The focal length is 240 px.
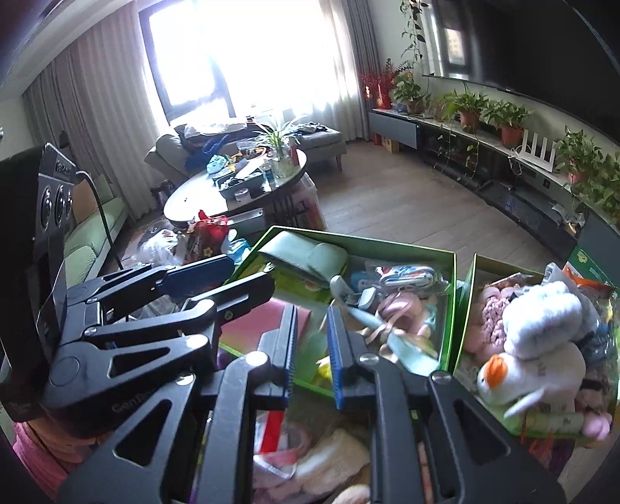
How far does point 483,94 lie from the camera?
983mm

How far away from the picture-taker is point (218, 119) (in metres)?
1.503

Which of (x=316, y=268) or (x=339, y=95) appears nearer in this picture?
(x=316, y=268)

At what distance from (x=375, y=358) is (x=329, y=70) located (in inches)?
103.84

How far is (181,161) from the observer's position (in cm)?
135.3

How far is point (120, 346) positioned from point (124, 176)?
2.648 metres

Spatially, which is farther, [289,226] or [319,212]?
[319,212]

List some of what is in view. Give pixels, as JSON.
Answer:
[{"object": "white plush toy", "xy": [542, 349]}]

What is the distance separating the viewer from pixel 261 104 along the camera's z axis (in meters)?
2.005

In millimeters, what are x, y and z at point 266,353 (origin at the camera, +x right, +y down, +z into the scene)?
(-16, 36, 79)

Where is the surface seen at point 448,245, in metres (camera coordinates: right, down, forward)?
(0.693, -0.039, 1.065)

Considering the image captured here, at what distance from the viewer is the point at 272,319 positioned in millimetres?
244

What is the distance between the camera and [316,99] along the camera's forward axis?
2079 millimetres

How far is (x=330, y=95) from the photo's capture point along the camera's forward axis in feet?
6.785

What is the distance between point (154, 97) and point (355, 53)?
200.9 centimetres

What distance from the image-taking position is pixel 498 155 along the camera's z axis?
995 millimetres

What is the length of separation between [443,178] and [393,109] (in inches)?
33.68
